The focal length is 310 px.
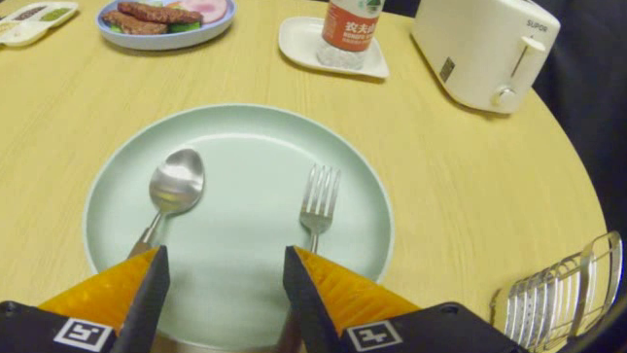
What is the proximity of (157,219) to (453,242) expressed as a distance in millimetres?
231

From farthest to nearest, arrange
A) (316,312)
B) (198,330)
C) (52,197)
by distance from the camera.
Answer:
(52,197), (198,330), (316,312)

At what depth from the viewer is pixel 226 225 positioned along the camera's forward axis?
0.211m

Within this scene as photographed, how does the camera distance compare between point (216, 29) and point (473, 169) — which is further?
point (216, 29)

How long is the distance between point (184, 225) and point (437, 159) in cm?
24.4

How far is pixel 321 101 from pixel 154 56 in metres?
0.215

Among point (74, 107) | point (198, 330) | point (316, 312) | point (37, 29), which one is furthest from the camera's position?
point (37, 29)

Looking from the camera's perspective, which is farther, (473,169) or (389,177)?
(473,169)

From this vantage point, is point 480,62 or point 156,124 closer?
point 156,124

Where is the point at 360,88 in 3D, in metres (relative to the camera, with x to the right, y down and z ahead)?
(0.058, -0.116, 0.355)

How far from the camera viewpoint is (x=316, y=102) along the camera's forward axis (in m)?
0.323

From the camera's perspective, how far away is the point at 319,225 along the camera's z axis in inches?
8.81

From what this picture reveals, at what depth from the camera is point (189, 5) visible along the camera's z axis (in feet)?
1.276

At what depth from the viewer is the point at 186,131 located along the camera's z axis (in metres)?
0.238

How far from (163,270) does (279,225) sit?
0.098 m

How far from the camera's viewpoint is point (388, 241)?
0.206 metres

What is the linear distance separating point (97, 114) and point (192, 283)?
8.31 inches

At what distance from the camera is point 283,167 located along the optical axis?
25.2 centimetres

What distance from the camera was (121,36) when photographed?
282 mm

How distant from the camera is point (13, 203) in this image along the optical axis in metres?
0.164

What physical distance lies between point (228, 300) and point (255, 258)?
38mm

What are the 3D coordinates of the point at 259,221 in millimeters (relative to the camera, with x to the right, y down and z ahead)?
(-37, 37, 219)

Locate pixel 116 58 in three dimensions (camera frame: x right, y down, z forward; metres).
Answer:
(-0.240, -0.162, 0.304)
